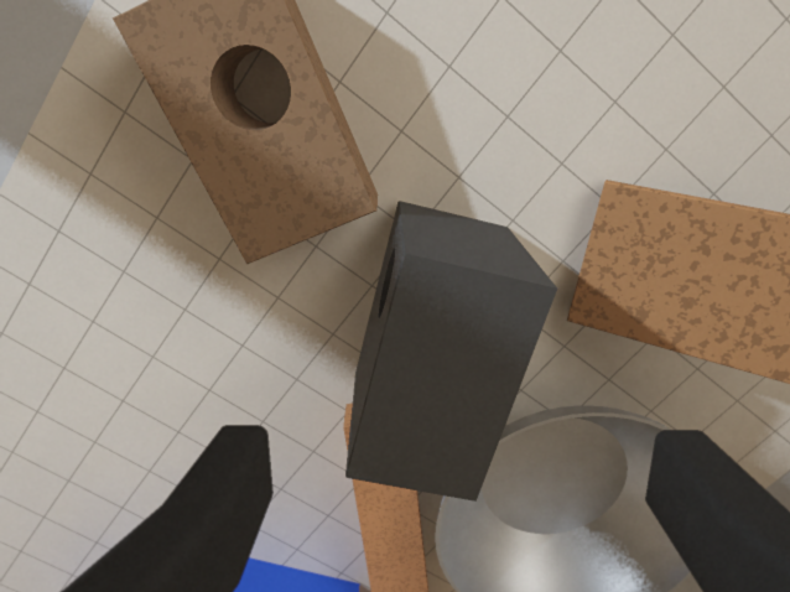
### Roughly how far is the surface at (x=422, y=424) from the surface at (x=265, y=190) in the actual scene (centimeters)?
8.7

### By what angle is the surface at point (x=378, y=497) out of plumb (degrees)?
90

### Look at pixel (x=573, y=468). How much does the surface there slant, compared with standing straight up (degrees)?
90

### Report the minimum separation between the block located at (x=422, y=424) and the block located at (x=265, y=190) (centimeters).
0.8

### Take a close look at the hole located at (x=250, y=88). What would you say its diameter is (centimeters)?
2.3

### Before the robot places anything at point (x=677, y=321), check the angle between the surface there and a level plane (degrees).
27

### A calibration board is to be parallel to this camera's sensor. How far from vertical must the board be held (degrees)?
68

